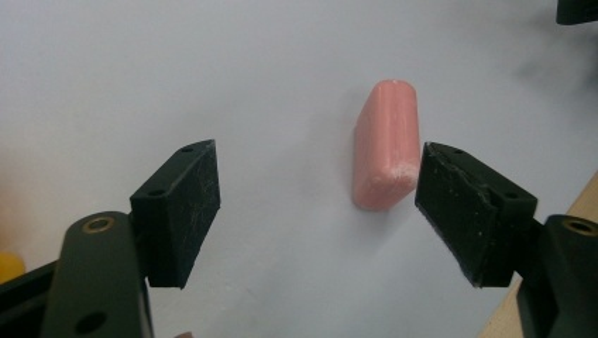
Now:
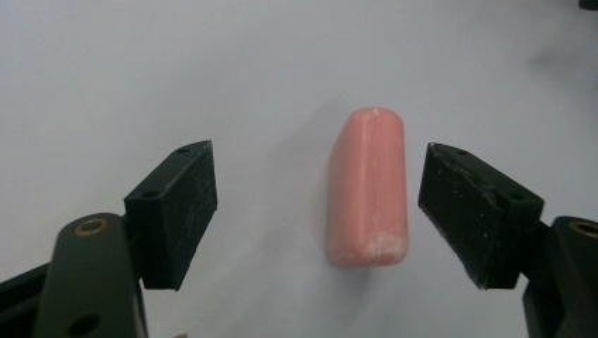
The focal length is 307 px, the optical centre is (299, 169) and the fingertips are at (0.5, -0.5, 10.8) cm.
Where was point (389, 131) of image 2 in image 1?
[406, 96]
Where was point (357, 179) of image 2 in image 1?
[381, 127]
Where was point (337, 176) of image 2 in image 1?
[363, 134]
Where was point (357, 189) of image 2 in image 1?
[382, 133]
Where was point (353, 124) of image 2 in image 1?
[376, 92]
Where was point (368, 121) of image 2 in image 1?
[389, 89]
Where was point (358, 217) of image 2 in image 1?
[384, 151]
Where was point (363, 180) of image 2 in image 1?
[386, 127]
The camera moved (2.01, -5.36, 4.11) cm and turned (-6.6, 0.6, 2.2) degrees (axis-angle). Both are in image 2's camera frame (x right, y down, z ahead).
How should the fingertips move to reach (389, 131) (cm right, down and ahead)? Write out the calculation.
Match in image 1: (406, 96)
Lens distortion: small
Corrected for the turn = (406, 96) rotated by (6.6, -0.6, -2.2) degrees = (403, 54)
Parallax in y = 54 - 131 = -77 px
Pixels from centre = 54 - 169 = -115 px
Depth = (focal length * move down - pixels from centre * move ahead) / parallax = (307 * (-5.36) - (-115) * 4.11) / (-77) = (-1645.52 - (-472.65)) / (-77) = -1172.87 / (-77) = 15.2 cm
Right of the camera = (x - centre x) * depth / focal length = (389 - 299) * 15.2 / 307 = 4.5 cm
Down from the camera = (y - centre y) * depth / focal length = (131 - 169) * 15.2 / 307 = -1.9 cm
From the fingertips = (right, down, depth) - fingertips = (4.5, -1.9, 15.2) - (0.5, -0.5, 10.8) = (4.0, -1.4, 4.4) cm
Is that point where the fingertips would close? no
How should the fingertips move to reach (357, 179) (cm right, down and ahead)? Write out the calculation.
Match in image 1: (381, 127)
Lens distortion: small
Corrected for the turn = (381, 127) rotated by (6.6, -0.6, -2.2) degrees = (377, 87)
Parallax in y = 87 - 179 = -92 px
Pixels from centre = 87 - 169 = -82 px
Depth = (focal length * move down - pixels from centre * move ahead) / parallax = (307 * (-5.36) - (-82) * 4.11) / (-92) = (-1645.52 - (-337.02)) / (-92) = -1308.5 / (-92) = 14.2 cm
Right of the camera = (x - centre x) * depth / focal length = (357 - 299) * 14.2 / 307 = 2.7 cm
Down from the camera = (y - centre y) * depth / focal length = (179 - 169) * 14.2 / 307 = 0.5 cm
From the fingertips = (right, down, depth) - fingertips = (2.7, 0.5, 14.2) - (0.5, -0.5, 10.8) = (2.2, 1.0, 3.4) cm
Is that point where the fingertips would close? no
